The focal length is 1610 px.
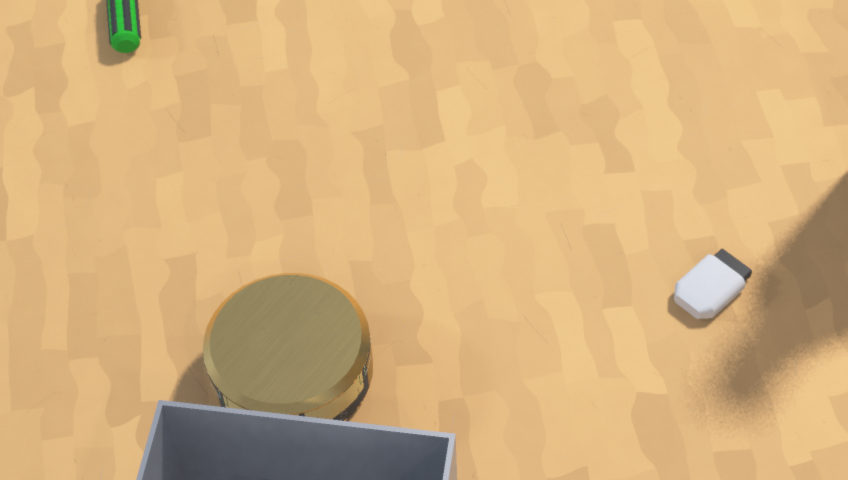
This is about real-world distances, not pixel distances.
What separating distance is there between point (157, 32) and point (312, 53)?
0.323ft

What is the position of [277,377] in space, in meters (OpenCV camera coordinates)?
(-0.073, 0.068, 0.802)

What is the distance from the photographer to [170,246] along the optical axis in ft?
2.938

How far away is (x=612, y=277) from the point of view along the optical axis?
0.873 metres

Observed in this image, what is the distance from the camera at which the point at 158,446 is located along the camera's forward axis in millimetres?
759

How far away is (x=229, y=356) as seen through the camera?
0.811 meters

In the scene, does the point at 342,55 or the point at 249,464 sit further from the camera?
the point at 342,55

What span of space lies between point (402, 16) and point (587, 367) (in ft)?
0.893

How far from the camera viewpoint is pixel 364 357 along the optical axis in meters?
0.811

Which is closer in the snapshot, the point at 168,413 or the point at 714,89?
the point at 168,413

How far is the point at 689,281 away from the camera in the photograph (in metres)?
0.856

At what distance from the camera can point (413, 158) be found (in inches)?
36.46

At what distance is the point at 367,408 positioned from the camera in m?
0.831

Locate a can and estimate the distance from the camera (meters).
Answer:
(289, 348), 0.812 meters

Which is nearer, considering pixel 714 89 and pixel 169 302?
pixel 169 302

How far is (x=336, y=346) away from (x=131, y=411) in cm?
11.5

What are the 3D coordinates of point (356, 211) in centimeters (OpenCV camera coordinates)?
(-3.8, -1.6, 90.5)

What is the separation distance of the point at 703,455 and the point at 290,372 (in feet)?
0.691
